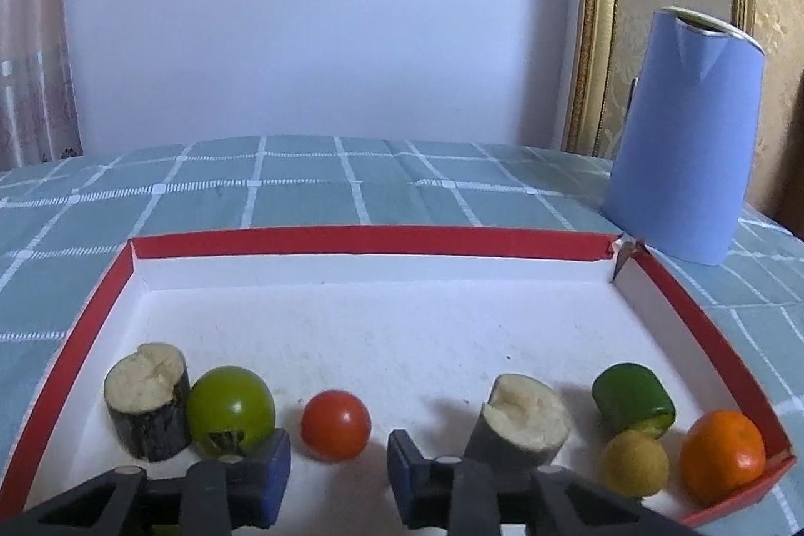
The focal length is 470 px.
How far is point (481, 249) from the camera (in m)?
0.267
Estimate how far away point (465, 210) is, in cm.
37.2
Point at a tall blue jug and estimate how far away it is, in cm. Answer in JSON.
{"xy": [687, 148], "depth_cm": 30.0}
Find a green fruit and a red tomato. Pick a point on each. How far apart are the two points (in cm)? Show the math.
Green fruit: at (228, 405), depth ≈ 15.3 cm
Red tomato: at (337, 425), depth ≈ 16.0 cm
Offset across the image ≈ 3.7 cm
Depth offset = 16.0 - 15.3 = 0.7 cm
Distance = sqrt(offset across the image^2 + depth offset^2) = sqrt(3.7^2 + 0.7^2) = 3.8 cm
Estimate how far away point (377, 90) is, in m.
0.917
